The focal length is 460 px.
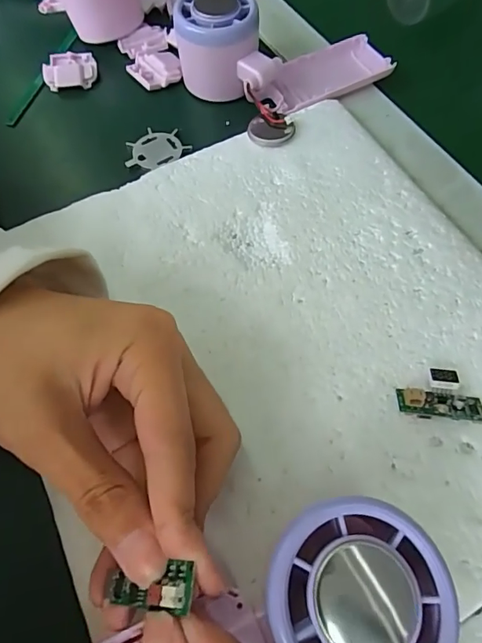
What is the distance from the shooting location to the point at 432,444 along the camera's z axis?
0.697 ft

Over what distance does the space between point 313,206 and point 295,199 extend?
0.012m

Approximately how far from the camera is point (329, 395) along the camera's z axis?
223 mm

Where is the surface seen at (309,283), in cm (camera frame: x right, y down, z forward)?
(3.7, -2.1, 24.8)

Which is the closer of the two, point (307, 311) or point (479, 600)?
point (479, 600)

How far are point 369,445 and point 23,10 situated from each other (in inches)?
17.60

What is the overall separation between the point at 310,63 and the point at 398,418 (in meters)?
0.254

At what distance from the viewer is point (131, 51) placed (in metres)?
0.339

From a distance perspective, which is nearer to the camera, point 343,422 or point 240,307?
point 343,422

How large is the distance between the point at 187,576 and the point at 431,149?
27.7 centimetres

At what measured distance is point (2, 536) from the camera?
0.852 feet

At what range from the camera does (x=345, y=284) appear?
247 mm

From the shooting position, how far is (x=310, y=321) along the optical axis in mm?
239

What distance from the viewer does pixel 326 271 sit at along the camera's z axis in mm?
251

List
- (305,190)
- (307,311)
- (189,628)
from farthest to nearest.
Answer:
(305,190), (307,311), (189,628)

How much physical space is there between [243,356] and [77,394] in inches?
3.45

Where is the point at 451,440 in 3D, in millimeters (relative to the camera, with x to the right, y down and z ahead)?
(96, 53, 213)

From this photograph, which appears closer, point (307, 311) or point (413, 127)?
point (307, 311)

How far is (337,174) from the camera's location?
0.276 metres

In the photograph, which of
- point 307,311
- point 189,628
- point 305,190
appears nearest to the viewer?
point 189,628

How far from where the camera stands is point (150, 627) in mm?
148

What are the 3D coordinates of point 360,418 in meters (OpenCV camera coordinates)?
(0.056, 0.045, 0.218)

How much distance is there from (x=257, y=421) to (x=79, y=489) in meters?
0.087
